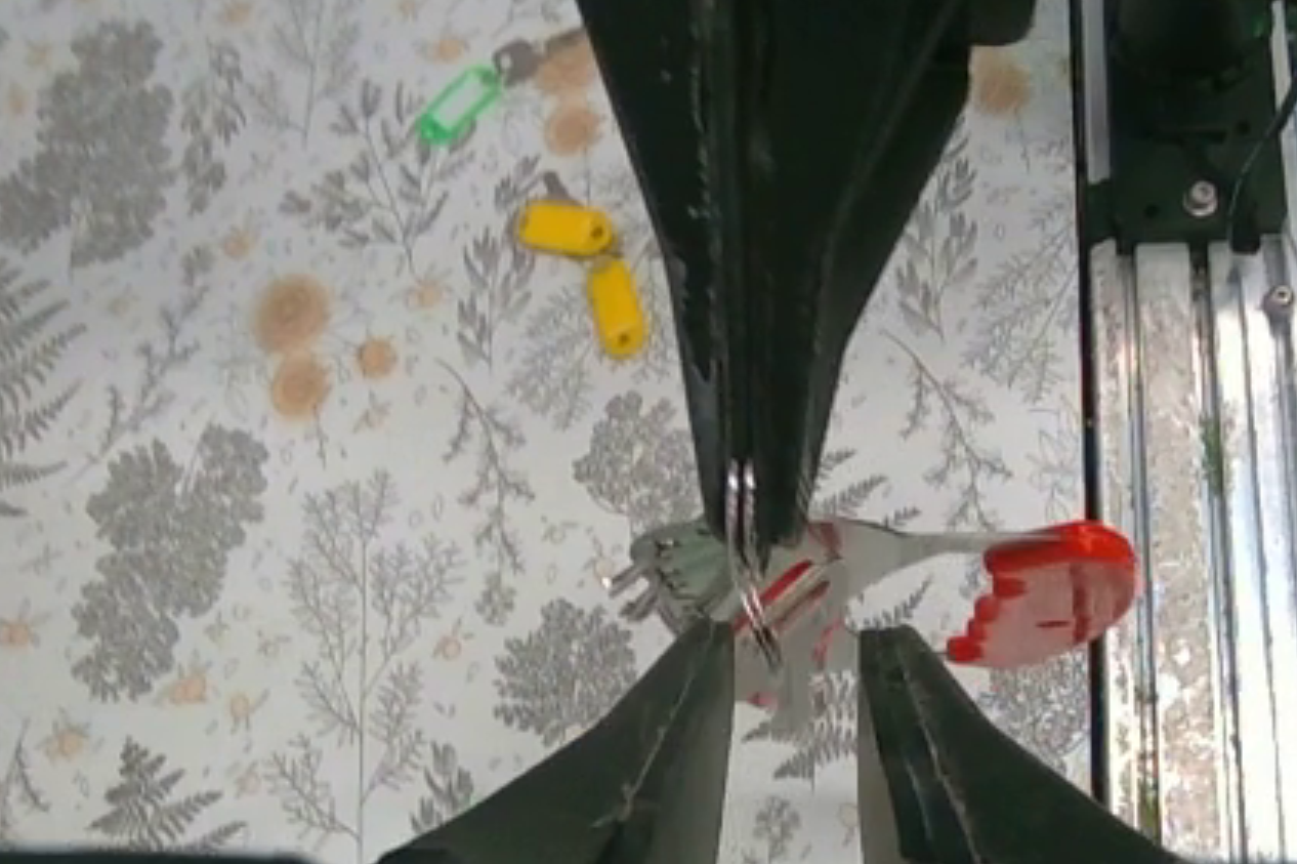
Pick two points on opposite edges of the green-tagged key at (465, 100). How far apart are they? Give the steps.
Actual size ~ 4.9 cm
Endpoints: (424, 142), (494, 72)
Size in the image = sqrt((494 - 424)**2 + (142 - 72)**2) = 99 px
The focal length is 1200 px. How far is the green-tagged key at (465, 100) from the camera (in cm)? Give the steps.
Depth = focal length * actual size / size in the image = 1200 * 4.9 / 99 = 59.4 cm
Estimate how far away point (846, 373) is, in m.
0.51
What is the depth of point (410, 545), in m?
0.52
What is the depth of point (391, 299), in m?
0.56
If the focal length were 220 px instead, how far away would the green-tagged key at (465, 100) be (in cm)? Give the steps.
Depth = focal length * actual size / size in the image = 220 * 4.9 / 99 = 10.9 cm
